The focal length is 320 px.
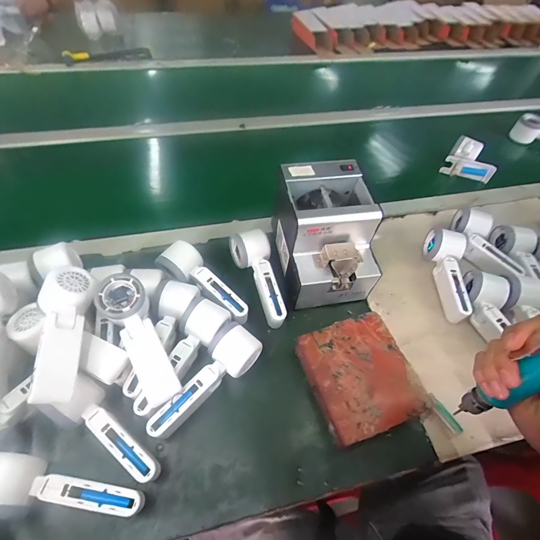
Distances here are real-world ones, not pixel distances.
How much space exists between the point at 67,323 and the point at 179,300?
136 mm

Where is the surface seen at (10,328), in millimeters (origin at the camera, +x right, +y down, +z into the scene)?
(-320, 72, 399)

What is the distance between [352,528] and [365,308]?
326 millimetres

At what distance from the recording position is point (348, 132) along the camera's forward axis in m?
0.87

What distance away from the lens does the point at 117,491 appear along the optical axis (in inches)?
13.10

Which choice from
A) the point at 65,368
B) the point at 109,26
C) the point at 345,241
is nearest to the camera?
the point at 65,368

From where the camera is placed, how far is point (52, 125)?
39.08 inches

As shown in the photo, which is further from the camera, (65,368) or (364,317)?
(364,317)

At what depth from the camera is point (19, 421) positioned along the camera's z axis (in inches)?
14.83

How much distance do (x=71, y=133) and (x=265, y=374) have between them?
0.73m

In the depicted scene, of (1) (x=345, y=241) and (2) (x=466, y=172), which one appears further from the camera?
(2) (x=466, y=172)

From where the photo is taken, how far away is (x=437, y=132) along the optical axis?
0.95 metres

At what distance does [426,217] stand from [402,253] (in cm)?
11.3

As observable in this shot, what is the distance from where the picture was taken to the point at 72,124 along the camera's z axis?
1.02 metres

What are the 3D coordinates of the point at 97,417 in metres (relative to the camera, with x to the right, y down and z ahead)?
(-0.196, 0.168, 0.368)

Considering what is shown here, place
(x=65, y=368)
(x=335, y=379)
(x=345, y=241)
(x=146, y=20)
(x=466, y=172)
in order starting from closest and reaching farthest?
(x=65, y=368) < (x=335, y=379) < (x=345, y=241) < (x=466, y=172) < (x=146, y=20)

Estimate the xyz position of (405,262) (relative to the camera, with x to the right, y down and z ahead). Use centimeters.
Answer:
(24.1, -1.4, 57.7)

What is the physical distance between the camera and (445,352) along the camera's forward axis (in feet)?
1.59

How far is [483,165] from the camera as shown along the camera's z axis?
68.5 cm

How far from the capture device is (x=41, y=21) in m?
1.07

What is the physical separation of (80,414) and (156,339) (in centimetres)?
11.7

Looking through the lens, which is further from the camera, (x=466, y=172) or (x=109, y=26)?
(x=109, y=26)

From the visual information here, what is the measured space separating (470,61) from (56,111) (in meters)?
1.46
